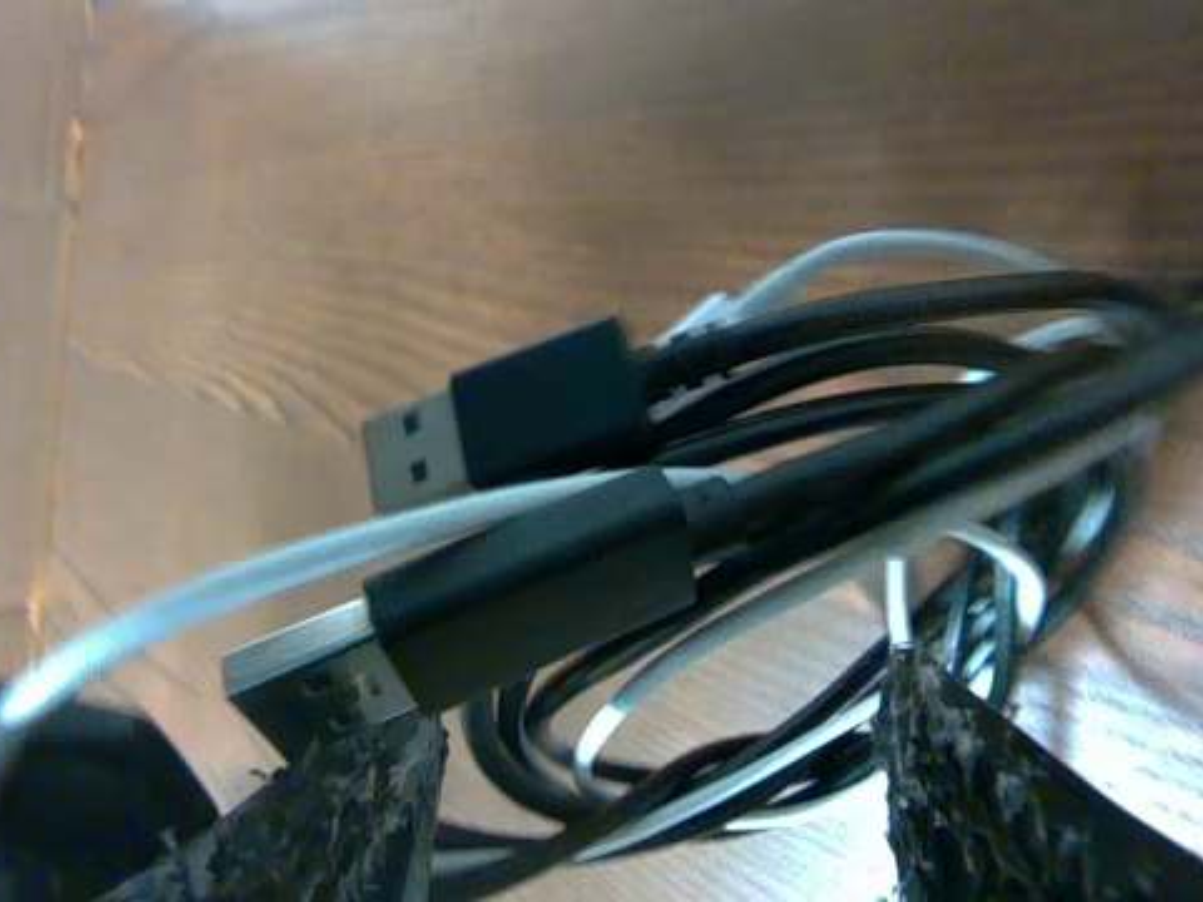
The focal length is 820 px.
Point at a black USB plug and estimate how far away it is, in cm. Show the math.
Position in the image: (537, 414)
Edge pixels: (487, 364), (520, 480)
Size in pixels = sqrt((520 - 487)^2 + (480 - 364)^2) = 121 px
Physical size ≈ 1.4 cm
Distance from the camera = focal length * physical size / size in pixels = 820 * 1.4 / 121 = 9.5 cm
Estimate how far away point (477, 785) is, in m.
0.303
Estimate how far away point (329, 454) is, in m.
0.391
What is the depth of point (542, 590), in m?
0.085
